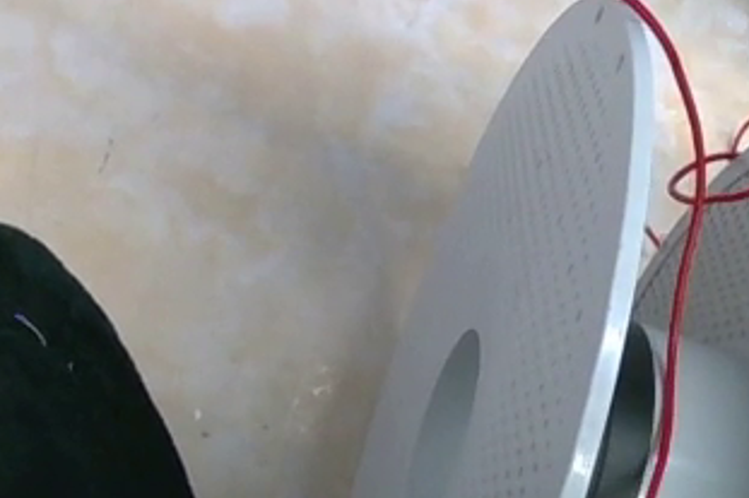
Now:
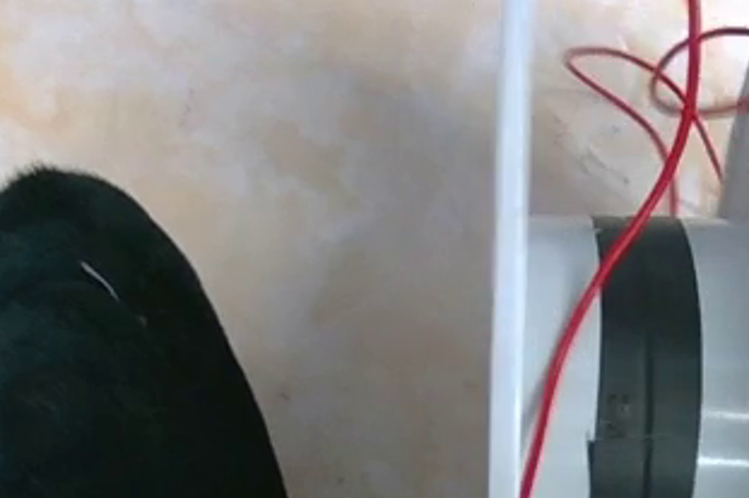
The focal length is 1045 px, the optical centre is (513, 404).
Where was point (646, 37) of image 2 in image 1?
hidden
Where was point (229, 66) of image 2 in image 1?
[147, 115]
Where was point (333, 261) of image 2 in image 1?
[250, 302]
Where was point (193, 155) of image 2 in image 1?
[112, 200]
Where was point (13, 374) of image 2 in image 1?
out of view
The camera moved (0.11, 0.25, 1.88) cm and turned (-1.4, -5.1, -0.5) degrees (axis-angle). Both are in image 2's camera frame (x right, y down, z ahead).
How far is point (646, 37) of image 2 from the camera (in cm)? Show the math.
Same point in image 1: hidden, so can't triangulate
Depth by eye: about 35.7 cm
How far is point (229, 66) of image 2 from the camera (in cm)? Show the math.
Same point in image 1: (147, 115)
Lens distortion: small
With the camera's turn undone = (147, 115) rotated by (1.4, 5.1, 0.5) degrees = (249, 93)
Shift in y = 93 - 66 = 27 px
Pixels from centre = 93 - 404 = -311 px
Depth = (focal length * move down - pixels from centre * move ahead) / shift = (1045 * 0.25 - (-311) * 1.88) / 27 = (261.25 - (-584.68)) / 27 = 845.93 / 27 = 31.3 cm
